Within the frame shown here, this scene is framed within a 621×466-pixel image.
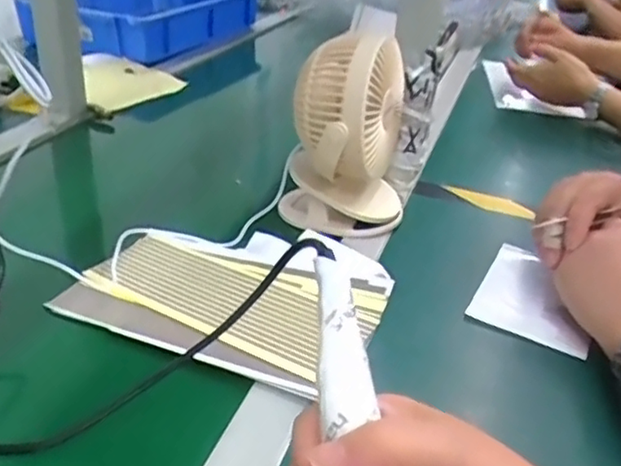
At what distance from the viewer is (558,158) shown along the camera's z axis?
3.378ft

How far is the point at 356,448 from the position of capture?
232 millimetres

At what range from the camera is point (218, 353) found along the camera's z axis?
18.34 inches

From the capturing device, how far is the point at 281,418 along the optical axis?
41.0 cm

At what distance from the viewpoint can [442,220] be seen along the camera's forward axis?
73.6 cm

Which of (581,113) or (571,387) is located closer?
(571,387)

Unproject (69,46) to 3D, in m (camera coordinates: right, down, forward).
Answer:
(-0.304, -0.235, 0.817)

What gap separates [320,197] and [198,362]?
0.235m

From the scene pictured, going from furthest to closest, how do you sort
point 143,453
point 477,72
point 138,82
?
point 477,72
point 138,82
point 143,453

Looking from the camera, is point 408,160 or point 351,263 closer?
point 351,263

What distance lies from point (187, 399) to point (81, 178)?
1.883 ft

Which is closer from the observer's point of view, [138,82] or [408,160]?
[408,160]

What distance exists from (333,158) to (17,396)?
0.328 m

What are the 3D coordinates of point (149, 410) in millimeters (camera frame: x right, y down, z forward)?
(-109, 120, 439)

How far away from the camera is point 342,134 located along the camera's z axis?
1.835 feet

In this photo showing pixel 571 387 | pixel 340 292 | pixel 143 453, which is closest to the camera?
pixel 340 292

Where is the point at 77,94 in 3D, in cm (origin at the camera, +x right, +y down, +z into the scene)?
(-30.8, -18.4, 85.9)

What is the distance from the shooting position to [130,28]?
1.079 meters

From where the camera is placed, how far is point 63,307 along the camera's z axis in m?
0.507

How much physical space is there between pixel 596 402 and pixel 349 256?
22.6cm

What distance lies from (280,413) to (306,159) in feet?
0.901

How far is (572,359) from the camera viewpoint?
50.4 cm

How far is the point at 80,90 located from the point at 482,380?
2.080 feet
